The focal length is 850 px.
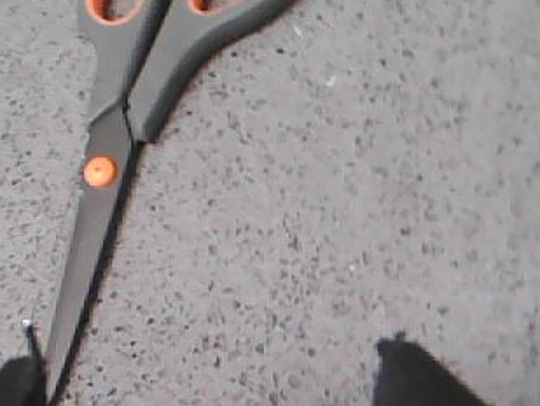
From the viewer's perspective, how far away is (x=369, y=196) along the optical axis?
0.252 meters

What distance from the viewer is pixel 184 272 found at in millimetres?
254

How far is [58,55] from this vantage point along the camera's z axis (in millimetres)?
305

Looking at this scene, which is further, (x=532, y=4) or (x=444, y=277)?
(x=532, y=4)

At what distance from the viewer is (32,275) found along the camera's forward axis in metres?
0.265

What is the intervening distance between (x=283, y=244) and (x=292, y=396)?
1.75 inches

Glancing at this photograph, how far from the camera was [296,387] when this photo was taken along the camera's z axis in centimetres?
23.2

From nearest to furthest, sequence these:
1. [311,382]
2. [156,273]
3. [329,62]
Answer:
1. [311,382]
2. [156,273]
3. [329,62]

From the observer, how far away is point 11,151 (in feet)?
0.950

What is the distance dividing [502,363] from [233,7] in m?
0.139

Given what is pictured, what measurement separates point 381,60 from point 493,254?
74mm

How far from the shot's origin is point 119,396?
0.241 metres

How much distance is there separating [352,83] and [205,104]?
1.90 inches

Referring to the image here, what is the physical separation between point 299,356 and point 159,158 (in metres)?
0.081

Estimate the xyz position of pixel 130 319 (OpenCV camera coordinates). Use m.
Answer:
(-0.041, 0.034, 0.251)

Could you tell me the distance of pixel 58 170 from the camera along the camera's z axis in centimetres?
28.1

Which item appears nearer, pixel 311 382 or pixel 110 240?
pixel 311 382

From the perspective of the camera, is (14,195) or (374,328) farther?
(14,195)

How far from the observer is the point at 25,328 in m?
0.256

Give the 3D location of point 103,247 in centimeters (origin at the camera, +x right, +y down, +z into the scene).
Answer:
(-5.1, 1.4, 26.0)

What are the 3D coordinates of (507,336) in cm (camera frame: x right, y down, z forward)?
(6.1, 3.4, 22.6)

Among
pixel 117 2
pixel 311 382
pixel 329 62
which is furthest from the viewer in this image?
pixel 117 2

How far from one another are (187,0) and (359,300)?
119 mm
